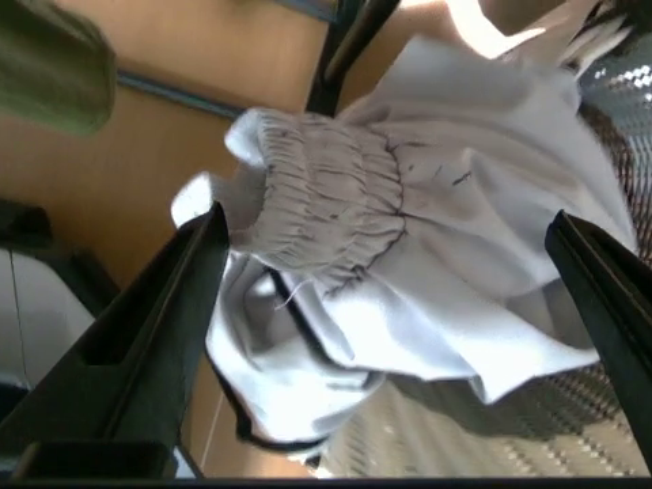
Q1. What distance separates the surface at (x=219, y=102) from the surface at (x=75, y=160)? (Unit: cm)
A1. 17.6 cm

Q2. Find the depth of the surface at (x=120, y=170). (Unit: cm)
A2. 52.9 cm

Q3. How far is the surface at (x=515, y=410) from the surface at (x=120, y=170)? (Unit: cm)
A3. 50.3 cm

Q4. Please compare the surface at (x=75, y=160) and the surface at (x=515, y=410) and say which is nearer to the camera.
A4. the surface at (x=515, y=410)

